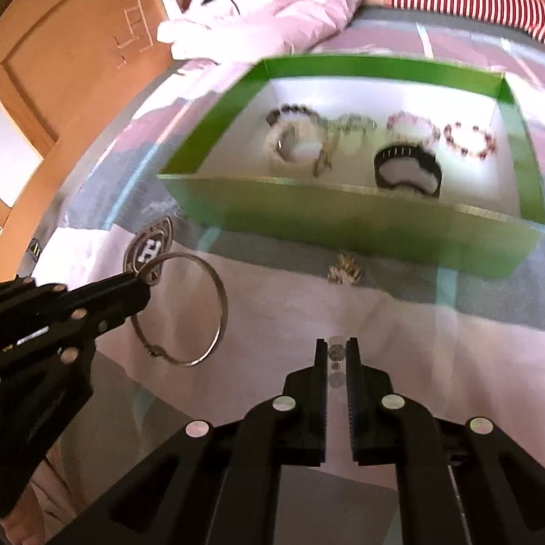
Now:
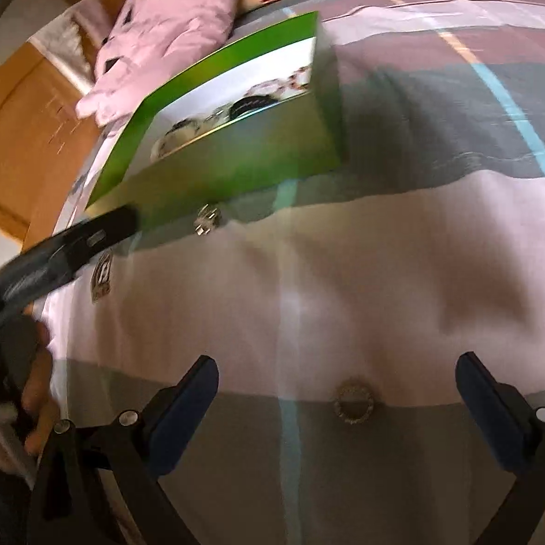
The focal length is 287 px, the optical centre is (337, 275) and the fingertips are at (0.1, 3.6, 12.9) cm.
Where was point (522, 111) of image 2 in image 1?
out of view
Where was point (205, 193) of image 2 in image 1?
[342, 233]
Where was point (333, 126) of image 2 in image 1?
[522, 249]
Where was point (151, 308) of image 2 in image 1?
[231, 341]
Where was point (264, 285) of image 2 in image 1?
[414, 384]
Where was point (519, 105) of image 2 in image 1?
out of view
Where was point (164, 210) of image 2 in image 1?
[272, 223]
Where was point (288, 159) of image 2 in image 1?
[456, 248]
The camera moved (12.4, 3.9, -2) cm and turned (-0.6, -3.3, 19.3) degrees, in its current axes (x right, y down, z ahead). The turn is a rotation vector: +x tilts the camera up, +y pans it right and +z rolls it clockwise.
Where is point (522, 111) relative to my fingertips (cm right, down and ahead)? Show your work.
Same point in image 1: out of view, so can't triangulate
Depth ≈ 17.2 cm
Right of the camera ≈ 15.4 cm
Down from the camera ≈ -13.7 cm
From the fingertips = (right, down, depth) - fingertips = (15.4, -13.7, 17.2) - (0.1, 3.6, 12.9) = (15.3, -17.3, 4.3) cm
Between the fingers? no
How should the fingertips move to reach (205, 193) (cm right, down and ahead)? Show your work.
Same point in image 1: (342, 233)
Lens distortion: too large to triangulate
Depth ≈ 21.7 cm
Right of the camera ≈ -11.2 cm
Down from the camera ≈ -7.0 cm
From the fingertips = (right, down, depth) - fingertips = (-11.2, -7.0, 21.7) - (0.1, 3.6, 12.9) = (-11.3, -10.6, 8.8) cm
Between the fingers? no
